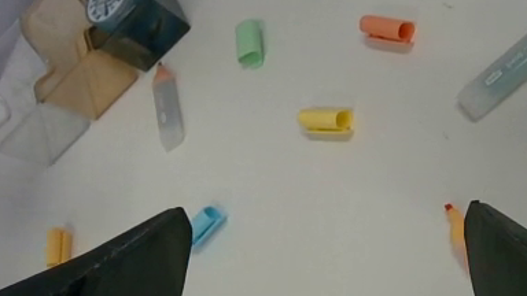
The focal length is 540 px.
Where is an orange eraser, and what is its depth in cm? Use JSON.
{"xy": [387, 29], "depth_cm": 41.3}
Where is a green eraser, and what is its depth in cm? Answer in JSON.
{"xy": [250, 32], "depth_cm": 49.4}
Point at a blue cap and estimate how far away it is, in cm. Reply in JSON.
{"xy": [210, 218], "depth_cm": 44.6}
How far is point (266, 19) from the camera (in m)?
0.512
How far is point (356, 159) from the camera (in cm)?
41.1
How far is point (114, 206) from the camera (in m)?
0.536
